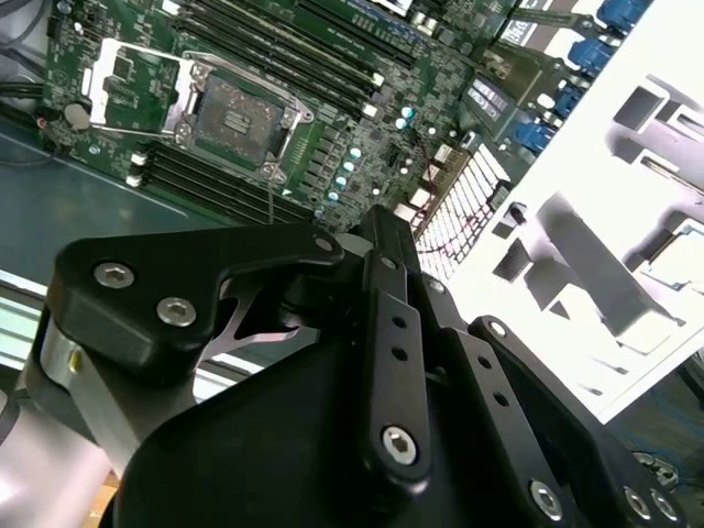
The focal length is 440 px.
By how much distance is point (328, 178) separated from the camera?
0.359m

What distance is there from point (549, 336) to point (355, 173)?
279 millimetres

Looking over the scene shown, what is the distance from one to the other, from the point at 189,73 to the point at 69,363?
292mm

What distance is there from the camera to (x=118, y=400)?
6.8 cm

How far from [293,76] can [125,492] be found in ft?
1.025

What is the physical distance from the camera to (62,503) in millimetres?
386

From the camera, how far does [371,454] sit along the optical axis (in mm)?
61

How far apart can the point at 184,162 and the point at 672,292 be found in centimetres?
45.6

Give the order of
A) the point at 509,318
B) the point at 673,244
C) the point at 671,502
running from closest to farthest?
the point at 671,502 → the point at 673,244 → the point at 509,318

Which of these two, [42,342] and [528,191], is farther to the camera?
[528,191]

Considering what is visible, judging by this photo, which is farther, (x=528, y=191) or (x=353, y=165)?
(x=353, y=165)

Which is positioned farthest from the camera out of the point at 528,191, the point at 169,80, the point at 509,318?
the point at 509,318

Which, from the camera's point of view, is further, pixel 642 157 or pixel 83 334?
pixel 642 157

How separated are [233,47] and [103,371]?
0.295 meters

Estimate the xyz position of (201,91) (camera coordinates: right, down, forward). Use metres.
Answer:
(-0.111, -0.126, 0.324)

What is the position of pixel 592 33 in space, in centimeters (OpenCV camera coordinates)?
(11.3, -10.7, 20.2)

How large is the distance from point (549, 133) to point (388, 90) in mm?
144

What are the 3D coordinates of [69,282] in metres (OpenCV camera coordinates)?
(-0.046, 0.004, 0.071)

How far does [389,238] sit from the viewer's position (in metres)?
0.146

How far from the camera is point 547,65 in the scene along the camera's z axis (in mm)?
211

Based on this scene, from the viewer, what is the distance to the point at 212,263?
0.091m

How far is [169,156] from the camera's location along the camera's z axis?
0.352 metres

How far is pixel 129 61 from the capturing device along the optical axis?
1.041 feet
